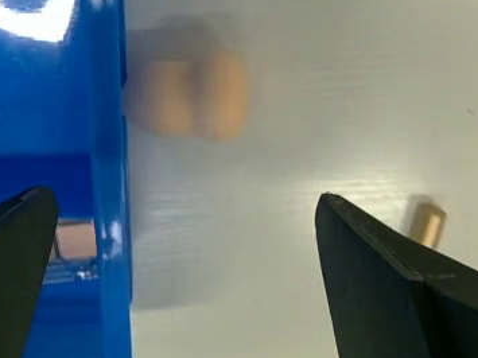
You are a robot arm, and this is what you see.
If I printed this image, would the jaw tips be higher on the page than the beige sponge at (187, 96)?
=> No.
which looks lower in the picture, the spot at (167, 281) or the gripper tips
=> The spot at (167, 281) is lower in the picture.
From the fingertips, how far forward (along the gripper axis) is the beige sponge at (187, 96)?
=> 9.4 cm from the fingertips.
